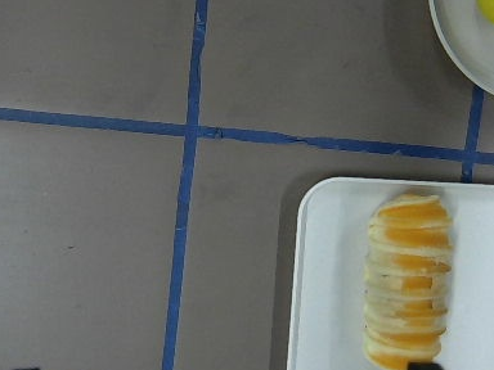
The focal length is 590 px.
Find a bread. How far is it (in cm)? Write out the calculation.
Pixel: (407, 281)
Edge pixels: (364, 279), (449, 282)
Size in the image = sqrt((449 - 364)^2 + (282 - 279)^2) = 85 px
Real size: about 6.6 cm
Distance = focal length * real size / size in the image = 590 * 6.6 / 85 = 45.8 cm
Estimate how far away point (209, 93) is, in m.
0.500
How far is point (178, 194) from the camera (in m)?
0.509
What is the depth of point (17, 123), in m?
0.501
